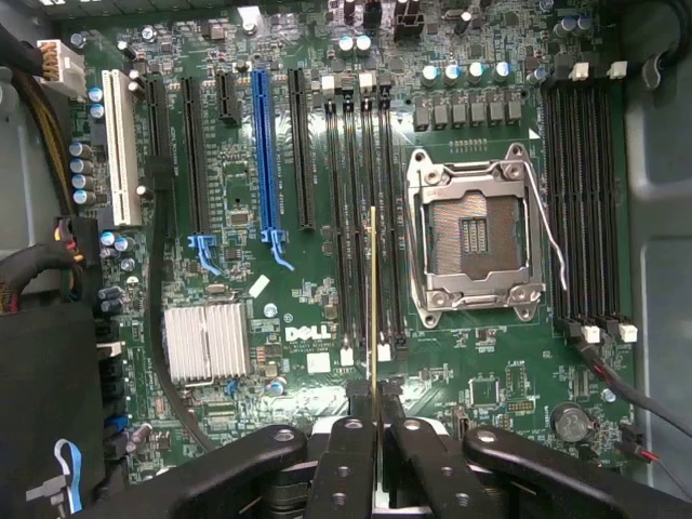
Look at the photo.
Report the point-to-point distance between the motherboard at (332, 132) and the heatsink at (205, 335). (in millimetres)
138

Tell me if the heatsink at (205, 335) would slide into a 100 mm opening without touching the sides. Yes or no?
yes

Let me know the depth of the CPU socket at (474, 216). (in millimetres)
245

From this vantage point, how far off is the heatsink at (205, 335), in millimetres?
246

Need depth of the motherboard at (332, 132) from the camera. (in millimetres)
245

